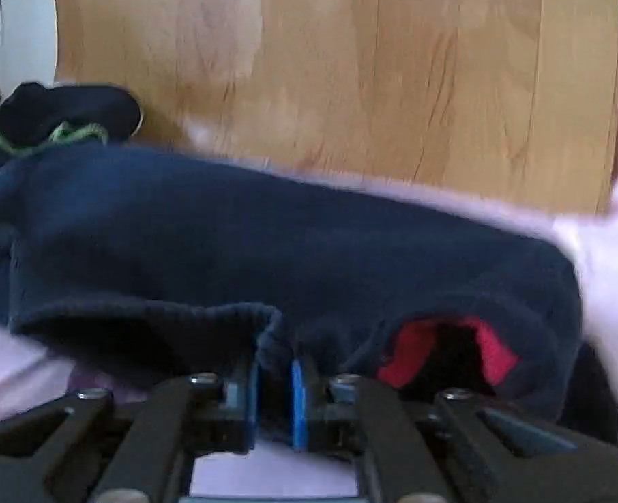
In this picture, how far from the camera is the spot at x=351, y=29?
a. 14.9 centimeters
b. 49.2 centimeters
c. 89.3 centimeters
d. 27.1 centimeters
b
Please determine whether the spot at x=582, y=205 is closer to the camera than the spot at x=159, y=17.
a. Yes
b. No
a
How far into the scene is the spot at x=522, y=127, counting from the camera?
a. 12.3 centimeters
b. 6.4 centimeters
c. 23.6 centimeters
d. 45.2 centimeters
d
